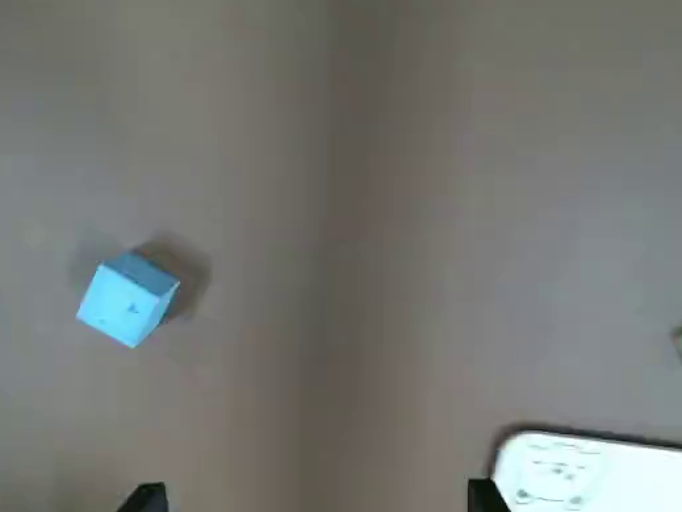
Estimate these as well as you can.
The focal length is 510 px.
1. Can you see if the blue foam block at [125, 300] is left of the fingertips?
yes
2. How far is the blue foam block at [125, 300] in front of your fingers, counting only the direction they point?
That'd be 305mm.
